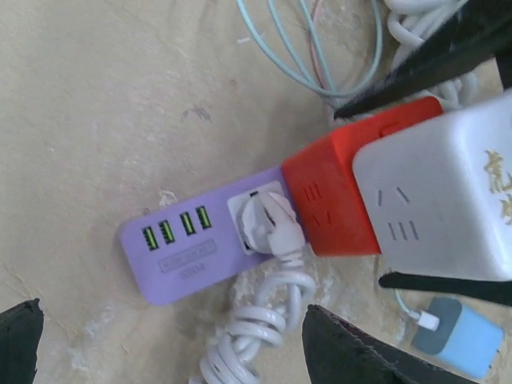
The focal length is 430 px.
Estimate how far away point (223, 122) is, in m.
0.264
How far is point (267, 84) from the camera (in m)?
0.269
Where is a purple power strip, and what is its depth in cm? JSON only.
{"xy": [175, 268], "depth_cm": 23.1}
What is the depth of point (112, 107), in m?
0.248
